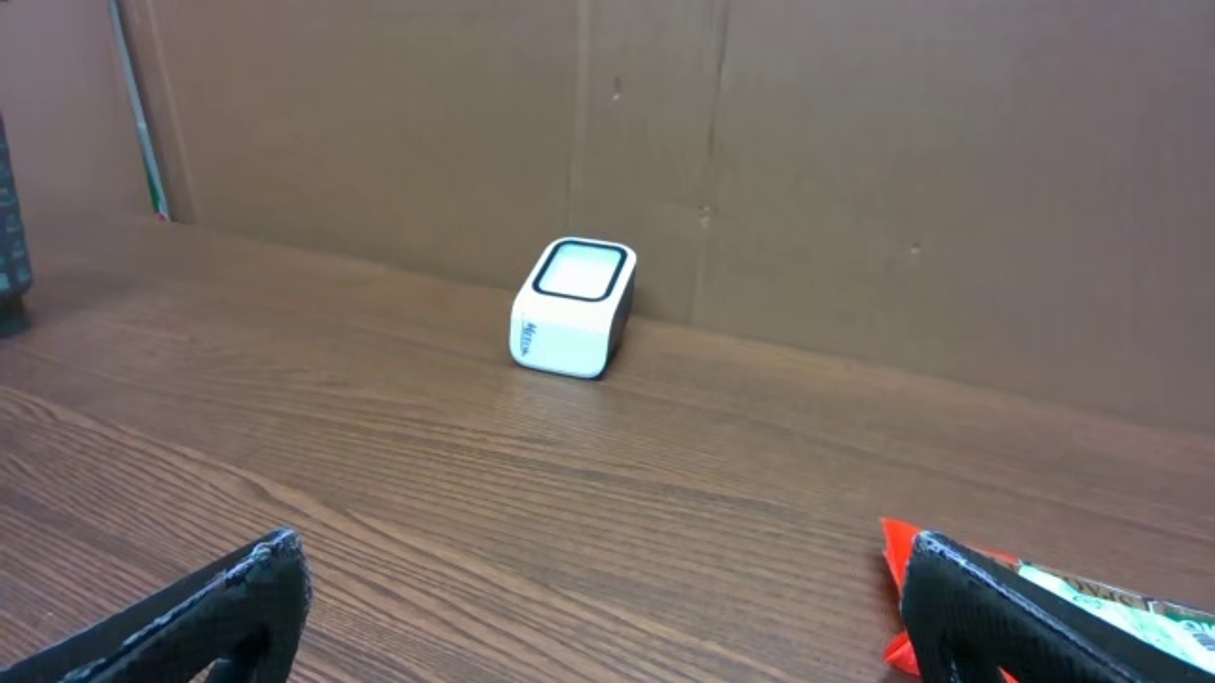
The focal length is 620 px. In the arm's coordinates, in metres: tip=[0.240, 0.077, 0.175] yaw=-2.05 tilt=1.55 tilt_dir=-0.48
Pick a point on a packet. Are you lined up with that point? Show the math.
Packet: at (1162, 623)
Going straight down, the gripper lands: below the picture
Gap right in the picture ≈ 0.260 m
Gap up in the picture ≈ 0.123 m
Picture right, in the arm's axes = (cos(yaw), sin(yaw)) = (cos(-2.05), sin(-2.05)) = (-0.461, -0.887)
Picture up, in the arm's axes = (-sin(yaw), cos(yaw)) = (0.887, -0.461)
Move = gap right × picture right + gap up × picture up = 0.260 × (-0.461, -0.887) + 0.123 × (0.887, -0.461) = (-0.011, -0.287) m
Goal = tip + move = (0.240, 0.077) + (-0.011, -0.287) = (0.229, -0.210) m
Distance to move = √((-0.011)² + (-0.287)²) = 0.287 m
Lined up (within 0.02 m)? 0.287 ≥ 0.02, so no
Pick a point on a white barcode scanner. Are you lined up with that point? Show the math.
White barcode scanner: at (572, 310)
Going straight down, the gripper lands: below the picture
Gap right in the picture ≈ -0.019 m
Gap up in the picture ≈ 0.414 m
Picture right, in the arm's axes = (cos(yaw), sin(yaw)) = (cos(-2.05), sin(-2.05)) = (-0.461, -0.887)
Picture up, in the arm's axes = (-sin(yaw), cos(yaw)) = (0.887, -0.461)
Move = gap right × picture right + gap up × picture up = -0.019 × (-0.461, -0.887) + 0.414 × (0.887, -0.461) = (0.376, -0.174) m
Goal = tip + move = (0.240, 0.077) + (0.376, -0.174) = (0.616, -0.097) m
Distance to move = √(0.376² + (-0.174)²) = 0.414 m
Lined up (within 0.02 m)? 0.414 ≥ 0.02, so no
